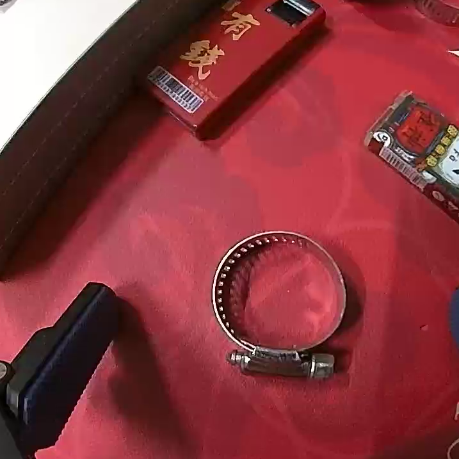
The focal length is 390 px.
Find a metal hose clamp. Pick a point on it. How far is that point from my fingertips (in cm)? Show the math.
Where the fingertips would meet: pixel (282, 278), depth ≈ 13.1 cm
Metal hose clamp: pixel (251, 358), depth ≈ 10.2 cm
Ahead = object depth − fingertip depth = 10.2 − 13.1 = -2.9 cm
Right of the fingertips ≈ -0.9 cm
Down from the fingertips ≈ 1.6 cm
Distance = √(ahead² + right² + down²) = √((-2.9)² + (-0.9)² + 1.6²) = 3.4 cm
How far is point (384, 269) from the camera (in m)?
0.115
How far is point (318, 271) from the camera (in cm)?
11.5
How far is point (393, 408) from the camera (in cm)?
9.9
